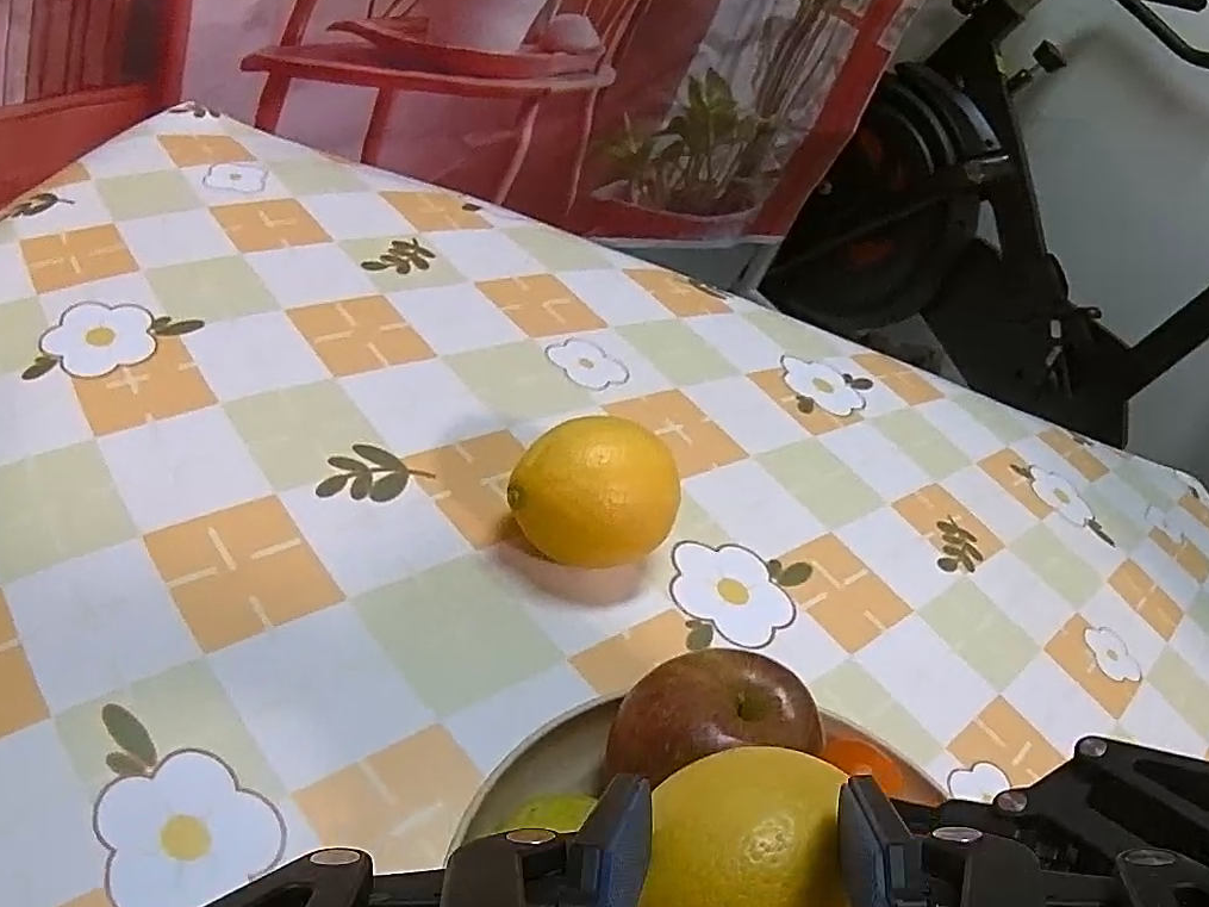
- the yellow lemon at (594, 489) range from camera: 30.5 cm
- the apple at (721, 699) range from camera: 24.3 cm
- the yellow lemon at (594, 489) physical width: 6.3 cm
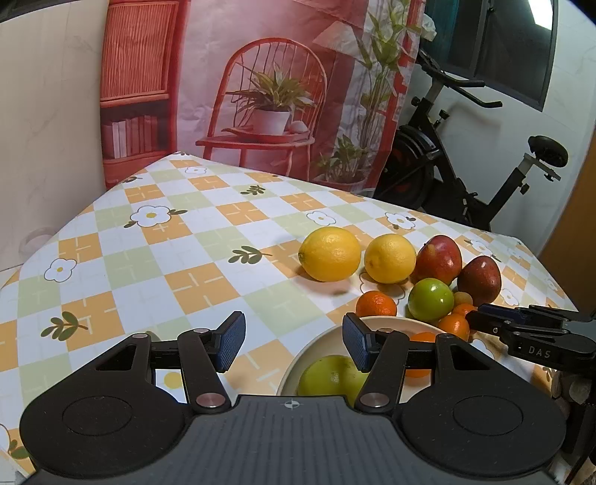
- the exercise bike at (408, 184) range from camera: 132.7 cm
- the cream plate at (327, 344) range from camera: 19.8 cm
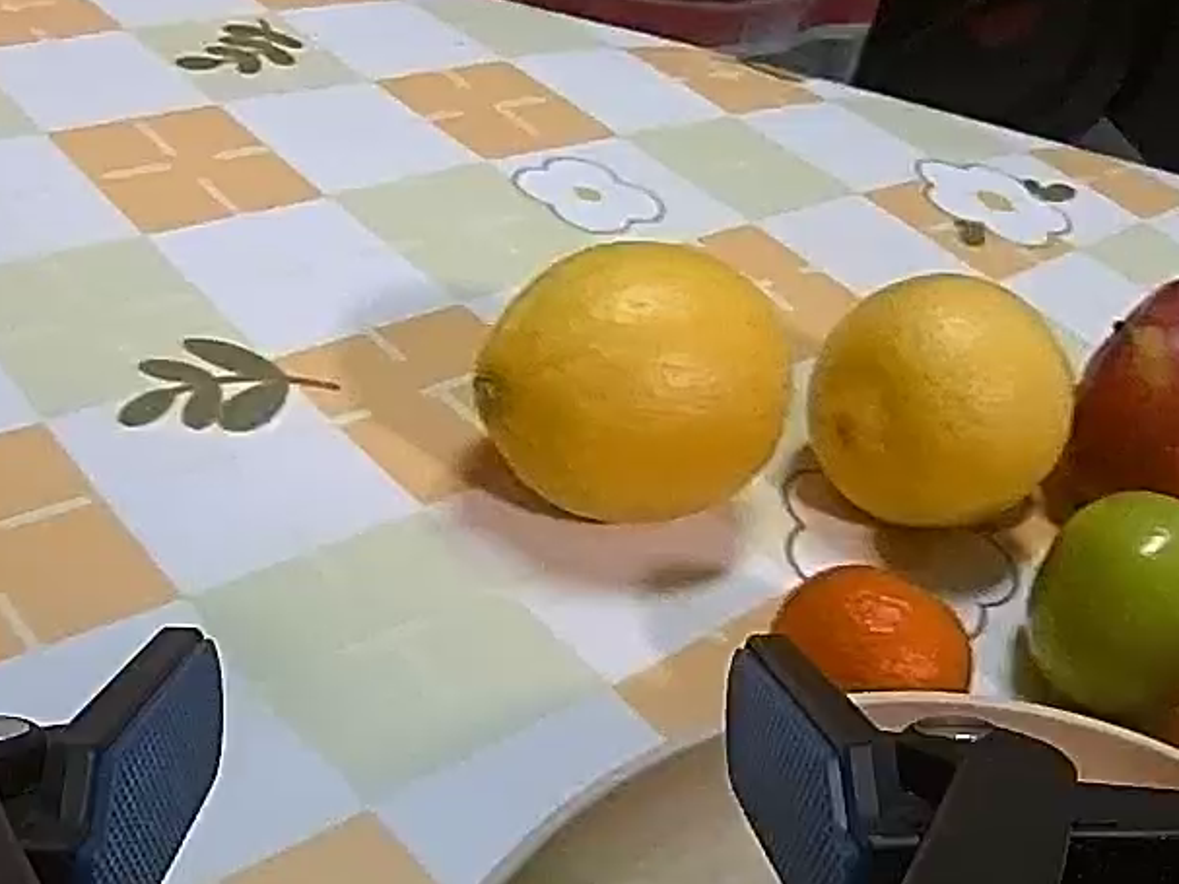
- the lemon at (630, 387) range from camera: 26.9 cm
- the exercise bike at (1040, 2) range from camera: 135.4 cm
